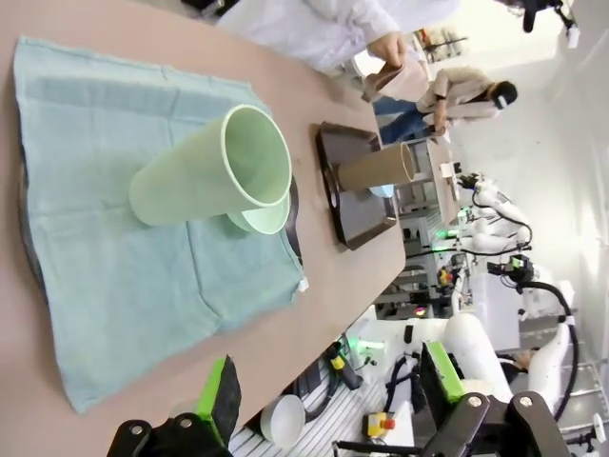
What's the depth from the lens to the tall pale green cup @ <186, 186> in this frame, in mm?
~270 mm
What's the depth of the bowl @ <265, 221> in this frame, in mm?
~447 mm
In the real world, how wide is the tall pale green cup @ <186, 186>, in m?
~0.074 m
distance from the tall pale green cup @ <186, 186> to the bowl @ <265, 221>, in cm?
~18.3 cm
